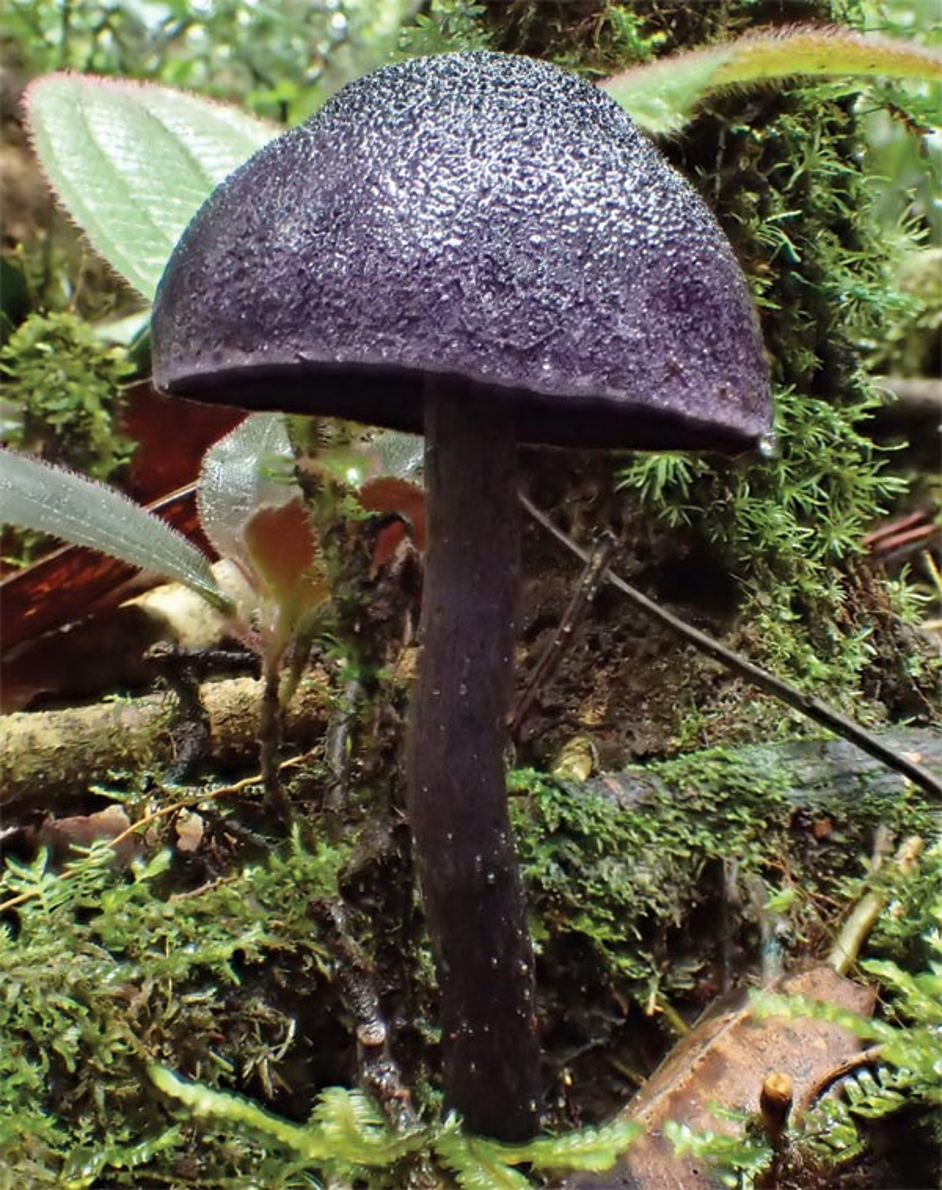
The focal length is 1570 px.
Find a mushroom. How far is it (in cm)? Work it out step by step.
Pixel: (474, 350)
Endpoints: (459, 60), (498, 1135)
Apparent span = √((498 − 459)² + (1135 − 60)²) = 1076 px
Real span ≈ 8.2 cm
Distance = focal length × real span ÷ apparent span = 1570 × 8.2 ÷ 1076 = 12.0 cm
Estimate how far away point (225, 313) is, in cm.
11.8
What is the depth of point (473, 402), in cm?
12.7
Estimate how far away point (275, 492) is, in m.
0.16
